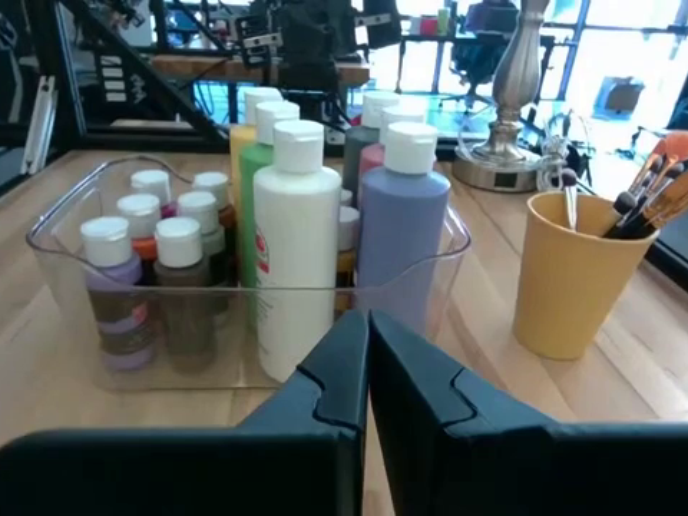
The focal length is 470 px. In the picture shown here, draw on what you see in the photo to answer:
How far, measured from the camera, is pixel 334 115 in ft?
2.429

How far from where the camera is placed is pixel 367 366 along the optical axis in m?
0.082

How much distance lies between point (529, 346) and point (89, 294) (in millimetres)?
302

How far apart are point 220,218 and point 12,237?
0.925 ft

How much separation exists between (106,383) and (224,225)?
0.130 m

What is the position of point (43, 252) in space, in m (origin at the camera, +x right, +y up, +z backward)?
(-0.156, 0.003, -0.236)

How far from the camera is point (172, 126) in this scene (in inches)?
29.91

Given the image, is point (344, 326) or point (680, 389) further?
point (680, 389)

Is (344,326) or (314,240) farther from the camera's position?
(314,240)

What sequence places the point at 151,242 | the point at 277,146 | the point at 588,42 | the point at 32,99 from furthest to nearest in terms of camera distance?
the point at 588,42, the point at 32,99, the point at 151,242, the point at 277,146

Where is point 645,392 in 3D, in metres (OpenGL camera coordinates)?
(0.208, -0.092, -0.322)

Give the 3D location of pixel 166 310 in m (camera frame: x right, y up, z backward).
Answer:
(-0.099, -0.029, -0.256)

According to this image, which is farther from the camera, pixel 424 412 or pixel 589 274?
pixel 589 274

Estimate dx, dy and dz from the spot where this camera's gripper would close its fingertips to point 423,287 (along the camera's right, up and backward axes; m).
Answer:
(0.037, 0.001, -0.155)

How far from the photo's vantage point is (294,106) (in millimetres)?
281

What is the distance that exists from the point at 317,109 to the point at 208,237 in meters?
0.457

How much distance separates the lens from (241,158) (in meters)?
0.290

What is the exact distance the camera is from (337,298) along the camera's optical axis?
0.269 m

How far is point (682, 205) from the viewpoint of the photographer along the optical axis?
0.271m

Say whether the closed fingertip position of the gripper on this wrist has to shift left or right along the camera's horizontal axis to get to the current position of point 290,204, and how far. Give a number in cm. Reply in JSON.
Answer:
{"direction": "left", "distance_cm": 3.5}

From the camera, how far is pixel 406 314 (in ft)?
0.899

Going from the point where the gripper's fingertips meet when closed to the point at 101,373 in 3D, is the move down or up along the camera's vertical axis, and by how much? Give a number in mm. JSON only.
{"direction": "down", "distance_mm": 56}

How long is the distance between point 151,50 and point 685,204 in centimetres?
192.0

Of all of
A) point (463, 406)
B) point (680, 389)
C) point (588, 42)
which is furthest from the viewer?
point (588, 42)

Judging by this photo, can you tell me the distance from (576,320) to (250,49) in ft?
1.446

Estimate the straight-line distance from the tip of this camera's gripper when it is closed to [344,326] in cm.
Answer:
1.7

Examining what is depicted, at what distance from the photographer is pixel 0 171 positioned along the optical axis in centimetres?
61.1
